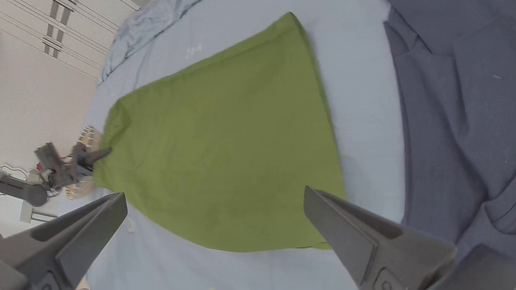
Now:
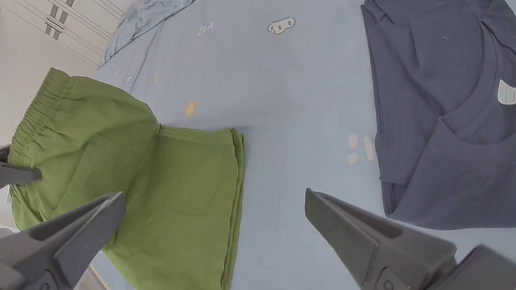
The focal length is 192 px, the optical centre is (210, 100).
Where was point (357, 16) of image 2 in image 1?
[379, 38]
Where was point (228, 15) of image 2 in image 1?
[218, 34]
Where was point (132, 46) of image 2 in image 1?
[125, 65]
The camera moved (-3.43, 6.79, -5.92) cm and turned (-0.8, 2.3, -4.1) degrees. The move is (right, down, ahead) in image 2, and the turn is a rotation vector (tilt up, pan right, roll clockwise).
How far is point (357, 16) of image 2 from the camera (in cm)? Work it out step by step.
Match in image 1: (379, 38)
Lens distortion: too large to triangulate
Depth by eye ≈ 23.1 cm
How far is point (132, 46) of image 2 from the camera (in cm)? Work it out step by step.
Match in image 1: (125, 65)
Lens distortion: too large to triangulate
Depth by eye ≈ 92.9 cm
